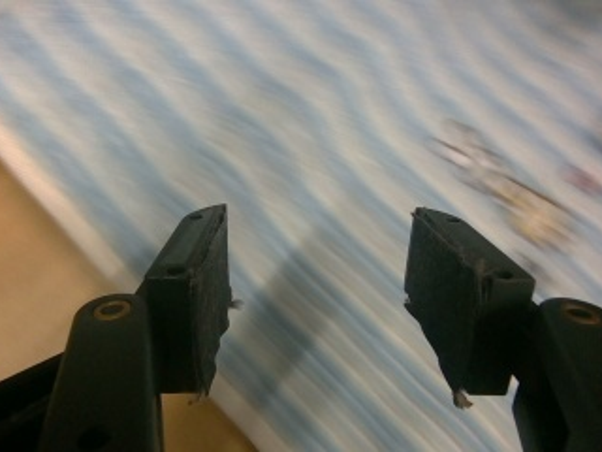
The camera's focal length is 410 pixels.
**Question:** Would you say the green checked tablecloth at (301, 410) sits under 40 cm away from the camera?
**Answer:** I don't see the green checked tablecloth anywhere in the frame.

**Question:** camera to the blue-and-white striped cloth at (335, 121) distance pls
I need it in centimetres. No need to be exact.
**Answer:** 17 cm

